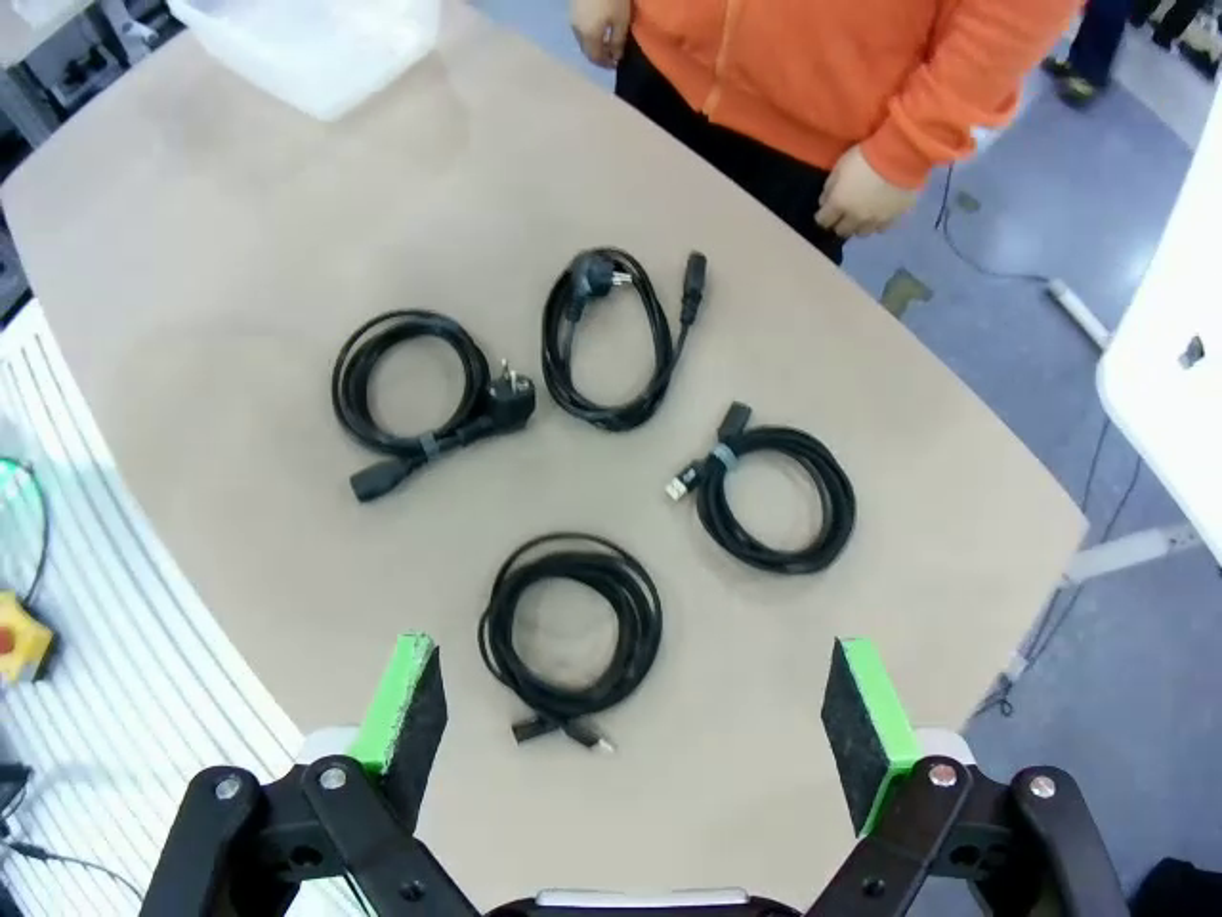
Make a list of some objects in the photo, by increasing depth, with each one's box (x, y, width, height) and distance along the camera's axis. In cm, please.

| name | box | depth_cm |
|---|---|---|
| coiled black cable | [477, 533, 186, 218] | 49.0 |
| coiled black cable | [330, 309, 207, 193] | 50.7 |
| translucent plastic bin | [168, 0, 273, 120] | 51.4 |
| coiled black cable | [666, 403, 189, 172] | 51.6 |
| coiled black cable | [542, 248, 164, 184] | 54.0 |

